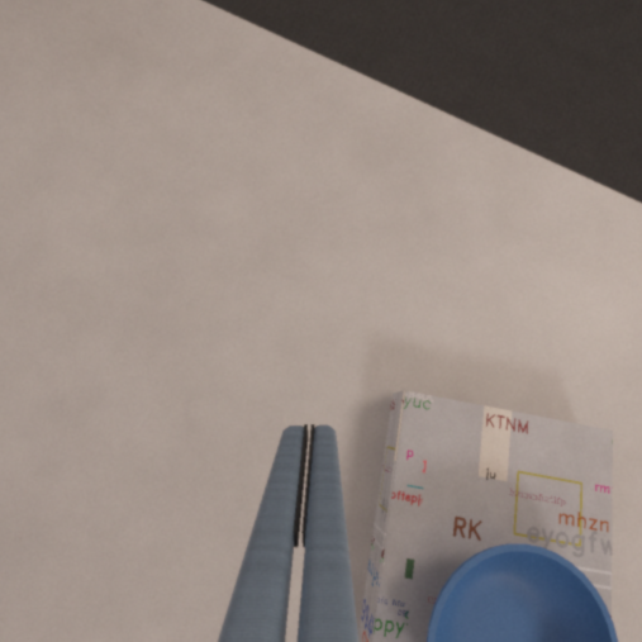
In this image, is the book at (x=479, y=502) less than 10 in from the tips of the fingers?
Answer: Yes.
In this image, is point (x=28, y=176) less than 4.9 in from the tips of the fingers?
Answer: No.
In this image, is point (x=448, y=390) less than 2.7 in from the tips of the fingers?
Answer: No.
